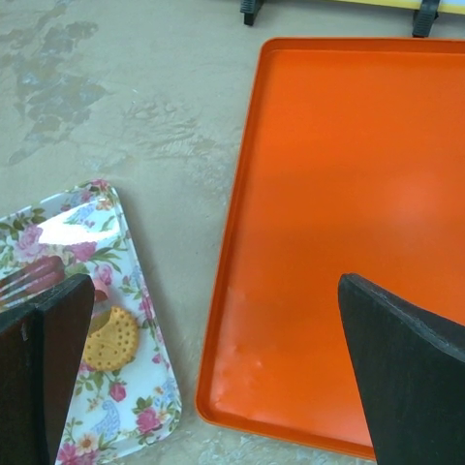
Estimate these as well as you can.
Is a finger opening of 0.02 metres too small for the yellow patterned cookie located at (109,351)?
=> yep
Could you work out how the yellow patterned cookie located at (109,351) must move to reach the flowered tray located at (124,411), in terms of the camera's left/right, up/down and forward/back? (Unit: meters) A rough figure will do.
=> right: 0.01 metres / down: 0.04 metres / back: 0.00 metres
